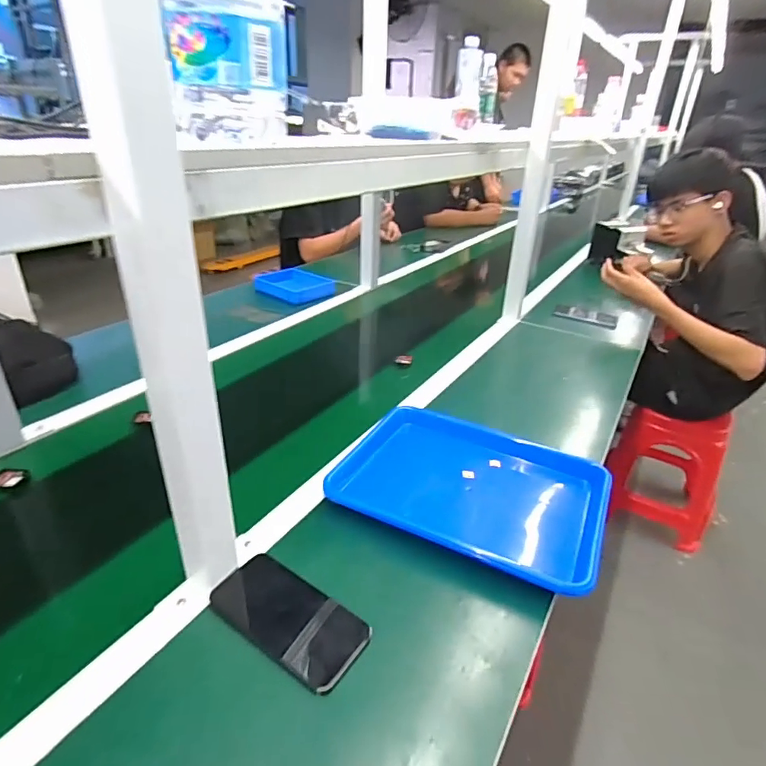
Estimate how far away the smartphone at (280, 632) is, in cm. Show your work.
Edge pixels: (232, 573), (350, 666)
Physical size across the line of sight ≈ 15.2 cm
Size in pixels = √((350 - 232)² + (666 - 573)²) = 150 px
Focal length ≈ 490 px
Depth = focal length · physical size / size in pixels = 490 · 15.2 / 150 = 49.7 cm
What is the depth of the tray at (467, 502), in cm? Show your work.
Edge pixels: (329, 473), (597, 581)
Physical size across the line of sight ≈ 39.7 cm
Size in pixels = √((597 - 329)² + (581 - 473)²) = 289 px
Depth = focal length · physical size / size in pixels = 490 · 39.7 / 289 = 67.3 cm
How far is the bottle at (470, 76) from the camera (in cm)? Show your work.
Edge pixels: (471, 35), (463, 129)
Physical size across the line of sight ≈ 25.6 cm
Size in pixels = √((471 - 463)² + (129 - 35)²) = 94 px
Depth = focal length · physical size / size in pixels = 490 · 25.6 / 94 = 133.4 cm
